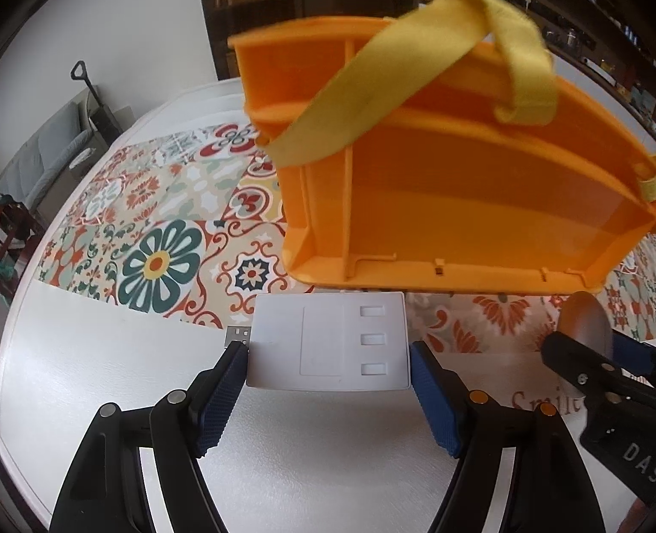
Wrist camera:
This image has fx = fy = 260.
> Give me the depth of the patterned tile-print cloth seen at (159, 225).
8.5 inches.
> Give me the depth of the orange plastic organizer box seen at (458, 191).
4.3 inches.
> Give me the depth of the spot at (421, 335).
6.0 inches.
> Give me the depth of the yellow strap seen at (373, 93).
2.4 inches.
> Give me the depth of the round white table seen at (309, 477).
4.2 inches.
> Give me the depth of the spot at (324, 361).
4.3 inches.
